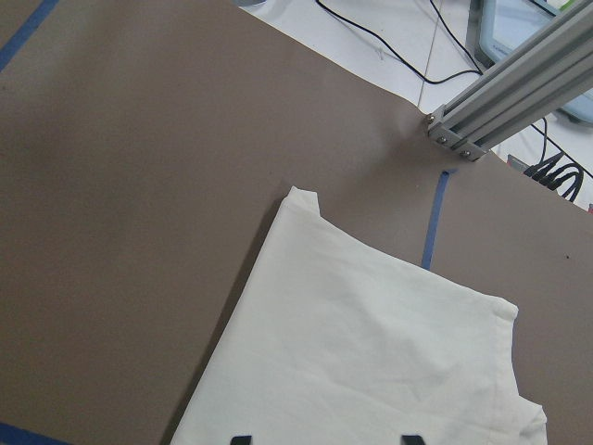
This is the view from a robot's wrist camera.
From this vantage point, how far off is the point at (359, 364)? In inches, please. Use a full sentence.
In camera coordinates, the point at (359, 364) has a depth of 14.2in.
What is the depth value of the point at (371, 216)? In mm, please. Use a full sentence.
The camera sees the point at (371, 216) at a depth of 410mm.
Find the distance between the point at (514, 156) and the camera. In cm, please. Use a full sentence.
From the viewpoint of this photo, the point at (514, 156) is 67.5cm away.
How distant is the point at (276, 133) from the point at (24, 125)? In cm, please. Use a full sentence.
As the crow flies, the point at (24, 125) to the point at (276, 133) is 19.7cm.
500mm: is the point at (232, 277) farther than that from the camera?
No.
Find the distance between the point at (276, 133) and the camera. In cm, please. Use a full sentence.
The point at (276, 133) sits 39.4cm from the camera.
